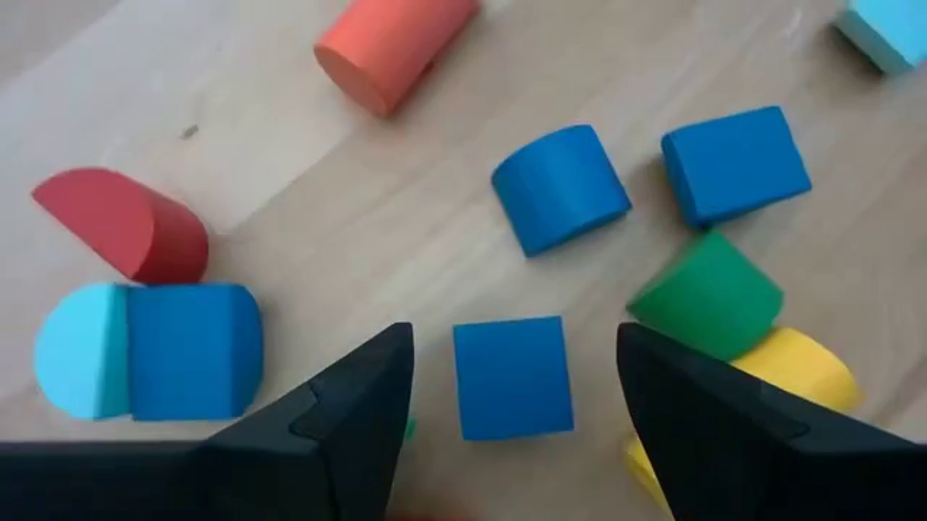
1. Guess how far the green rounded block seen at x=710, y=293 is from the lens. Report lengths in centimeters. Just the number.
13.8
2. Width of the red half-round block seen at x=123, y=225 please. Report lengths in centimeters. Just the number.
2.2
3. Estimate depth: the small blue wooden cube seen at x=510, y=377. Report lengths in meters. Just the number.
0.124
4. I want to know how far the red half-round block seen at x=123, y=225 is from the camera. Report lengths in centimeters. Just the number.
12.7
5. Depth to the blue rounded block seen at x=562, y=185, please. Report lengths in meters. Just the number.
0.142
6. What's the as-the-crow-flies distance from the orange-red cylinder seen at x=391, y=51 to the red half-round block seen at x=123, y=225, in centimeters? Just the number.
9.0
